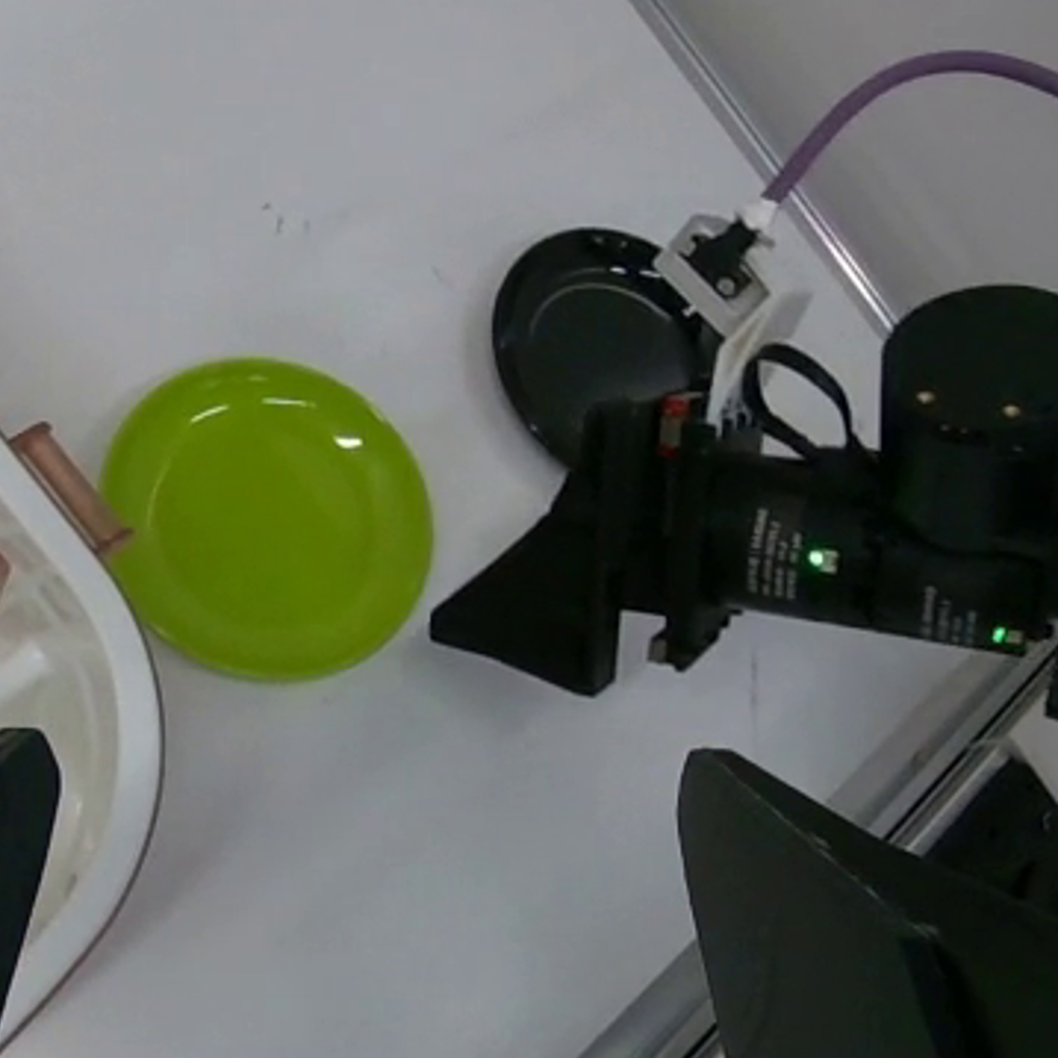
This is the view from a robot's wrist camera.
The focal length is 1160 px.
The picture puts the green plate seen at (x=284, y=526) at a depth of 52.6 cm.
